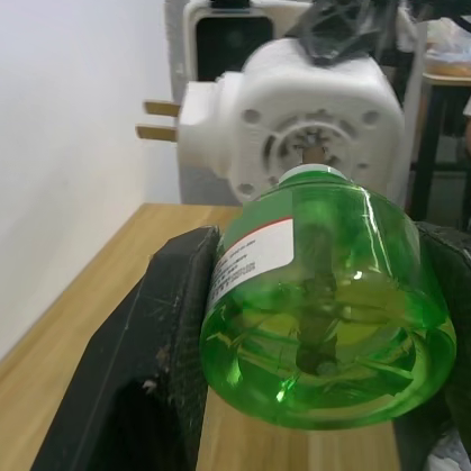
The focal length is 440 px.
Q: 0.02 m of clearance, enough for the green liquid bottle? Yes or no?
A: no
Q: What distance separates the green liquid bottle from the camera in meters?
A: approximately 0.069 m
